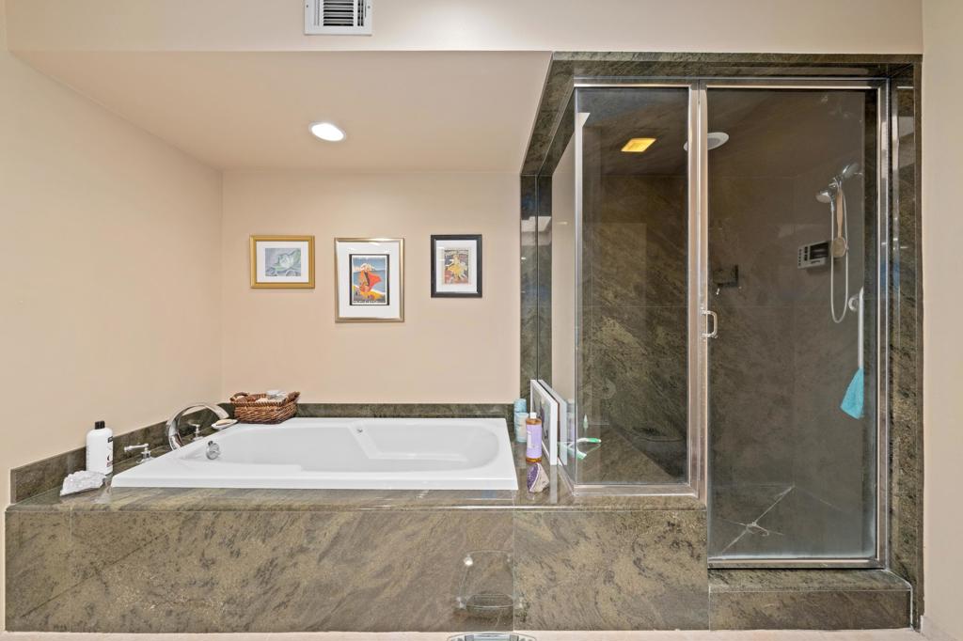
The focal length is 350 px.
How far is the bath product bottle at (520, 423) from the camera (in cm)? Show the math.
Edge pixels: (520, 397), (520, 443)
Physical span ≈ 26.0 cm
Span in the image = 443 - 397 = 46 px
Distance = focal length · physical span / span in the image = 350 · 26.0 / 46 = 197.8 cm
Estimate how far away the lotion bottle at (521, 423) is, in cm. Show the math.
Edge pixels: (520, 397), (520, 443)
Physical span ≈ 25.9 cm
Span in the image = 443 - 397 = 46 px
Distance = focal length · physical span / span in the image = 350 · 25.9 / 46 = 197.1 cm
